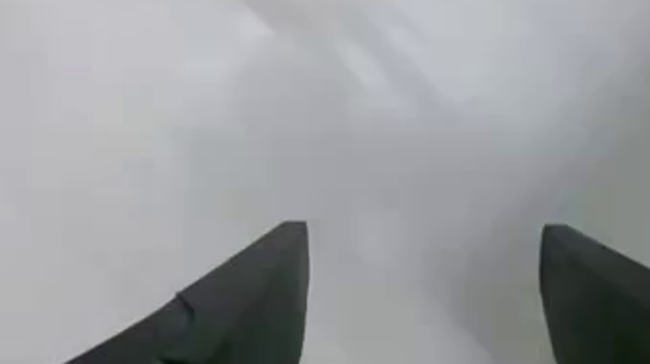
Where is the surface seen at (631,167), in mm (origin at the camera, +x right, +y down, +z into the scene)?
(122, -6, 240)

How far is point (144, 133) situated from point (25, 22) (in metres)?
0.056

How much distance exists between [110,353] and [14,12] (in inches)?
7.75

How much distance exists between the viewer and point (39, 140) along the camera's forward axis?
231 mm

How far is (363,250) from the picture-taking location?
24.2cm

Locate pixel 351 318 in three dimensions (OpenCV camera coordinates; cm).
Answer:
(1.1, 5.3, 24.7)

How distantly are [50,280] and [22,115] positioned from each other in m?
0.061

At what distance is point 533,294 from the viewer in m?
0.248

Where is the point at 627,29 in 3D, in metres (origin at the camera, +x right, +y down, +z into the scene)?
(0.119, -0.060, 0.232)

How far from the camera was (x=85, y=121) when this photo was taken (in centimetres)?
23.0

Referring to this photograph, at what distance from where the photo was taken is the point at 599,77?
23.4 cm

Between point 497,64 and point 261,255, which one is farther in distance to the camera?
point 497,64

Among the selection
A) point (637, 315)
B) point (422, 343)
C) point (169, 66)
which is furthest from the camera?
point (422, 343)

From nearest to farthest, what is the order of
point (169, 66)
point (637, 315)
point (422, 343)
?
point (637, 315), point (169, 66), point (422, 343)

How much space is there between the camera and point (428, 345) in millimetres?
250

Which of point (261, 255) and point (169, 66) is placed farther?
point (169, 66)

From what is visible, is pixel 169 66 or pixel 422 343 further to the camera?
pixel 422 343

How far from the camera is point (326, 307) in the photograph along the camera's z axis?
0.246m

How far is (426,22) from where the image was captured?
0.751 feet

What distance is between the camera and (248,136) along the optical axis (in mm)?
234

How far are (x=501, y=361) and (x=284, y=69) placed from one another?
14.4 centimetres

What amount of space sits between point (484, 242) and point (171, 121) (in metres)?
0.127

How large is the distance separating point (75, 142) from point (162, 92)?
0.117ft
